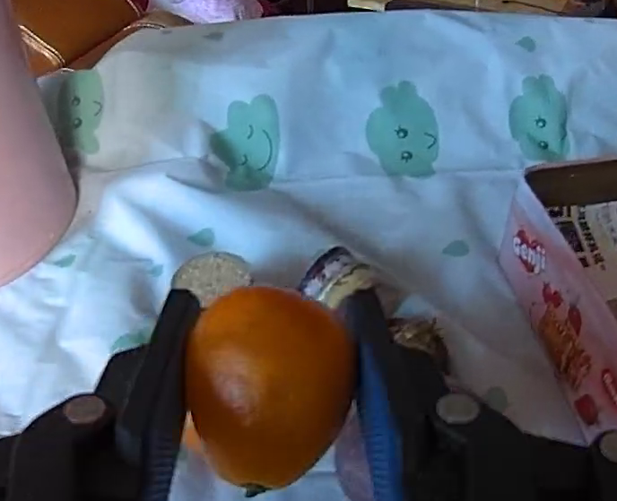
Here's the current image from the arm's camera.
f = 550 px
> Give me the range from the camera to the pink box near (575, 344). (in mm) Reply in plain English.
Measured from the camera, the pink box near (575, 344) is 190 mm away.
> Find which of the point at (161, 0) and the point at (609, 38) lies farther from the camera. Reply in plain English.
Comparing the point at (609, 38) and the point at (161, 0), the more distant object is the point at (161, 0).
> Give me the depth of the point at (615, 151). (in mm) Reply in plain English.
The point at (615, 151) is at a depth of 322 mm.
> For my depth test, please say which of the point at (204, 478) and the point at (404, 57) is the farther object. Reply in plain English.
Checking the point at (204, 478) against the point at (404, 57), the farther from the camera turns out to be the point at (404, 57).
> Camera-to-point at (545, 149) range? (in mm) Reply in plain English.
The range from the camera to the point at (545, 149) is 324 mm.
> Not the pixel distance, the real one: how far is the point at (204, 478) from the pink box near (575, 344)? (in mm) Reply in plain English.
The point at (204, 478) and the pink box near (575, 344) are 144 mm apart.
